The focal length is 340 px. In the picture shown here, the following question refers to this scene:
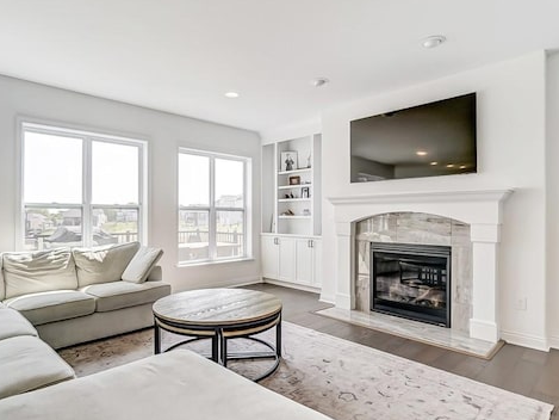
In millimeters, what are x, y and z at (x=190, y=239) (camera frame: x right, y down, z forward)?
(-1378, 450, 5152)

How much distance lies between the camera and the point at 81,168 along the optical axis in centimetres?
409

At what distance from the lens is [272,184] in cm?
623

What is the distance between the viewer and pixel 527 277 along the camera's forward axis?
328 cm

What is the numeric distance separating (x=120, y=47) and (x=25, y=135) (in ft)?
5.74

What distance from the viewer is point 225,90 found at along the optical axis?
12.9 ft

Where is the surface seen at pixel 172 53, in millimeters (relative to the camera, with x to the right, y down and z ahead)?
(-955, -1381, 3007)

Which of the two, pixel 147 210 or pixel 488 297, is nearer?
pixel 488 297

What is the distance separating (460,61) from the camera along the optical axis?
337 centimetres

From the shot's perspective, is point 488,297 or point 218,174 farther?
point 218,174

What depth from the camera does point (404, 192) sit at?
12.8 ft

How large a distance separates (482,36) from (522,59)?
0.68 m

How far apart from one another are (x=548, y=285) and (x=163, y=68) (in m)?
4.13

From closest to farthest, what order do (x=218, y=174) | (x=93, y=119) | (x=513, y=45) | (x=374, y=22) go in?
1. (x=374, y=22)
2. (x=513, y=45)
3. (x=93, y=119)
4. (x=218, y=174)

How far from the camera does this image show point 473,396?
2.29 metres

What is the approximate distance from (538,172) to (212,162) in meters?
4.09

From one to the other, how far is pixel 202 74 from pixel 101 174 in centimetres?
192

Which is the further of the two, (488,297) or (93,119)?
(93,119)

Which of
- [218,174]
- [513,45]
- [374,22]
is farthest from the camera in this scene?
[218,174]

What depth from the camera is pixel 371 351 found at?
3.01 metres

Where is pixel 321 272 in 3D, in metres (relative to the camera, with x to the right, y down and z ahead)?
(0.60, 0.93, 5.13)

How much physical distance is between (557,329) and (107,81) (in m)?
5.00

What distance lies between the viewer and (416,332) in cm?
353
